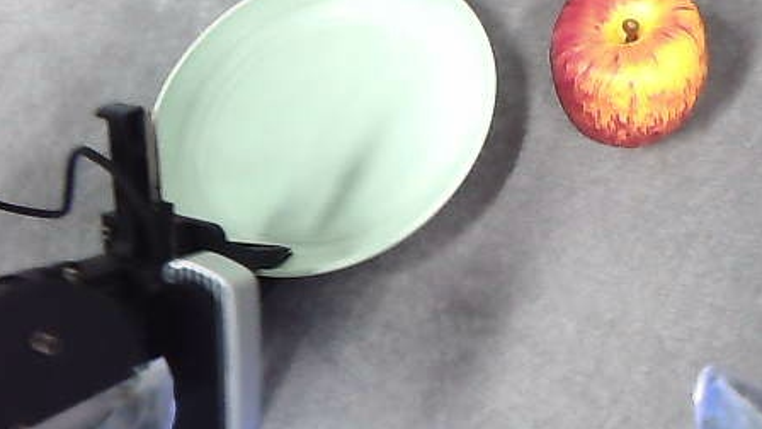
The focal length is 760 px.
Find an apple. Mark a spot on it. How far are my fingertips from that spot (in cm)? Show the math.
Where the fingertips would meet: at (439, 388), depth ≈ 13.4 cm
Apple: at (628, 38), depth ≈ 33.8 cm
Ahead = object depth - fingertip depth = 33.8 - 13.4 = 20.4 cm
Right of the fingertips ≈ 8.3 cm
Down from the fingertips ≈ -11.5 cm
Distance = √(ahead² + right² + down²) = √(20.4² + 8.3² + (-11.5)²) = 24.8 cm
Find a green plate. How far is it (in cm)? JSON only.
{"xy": [322, 120], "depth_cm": 44.5}
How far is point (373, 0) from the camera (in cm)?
45.1
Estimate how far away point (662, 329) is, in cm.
34.7
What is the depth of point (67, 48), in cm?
53.2
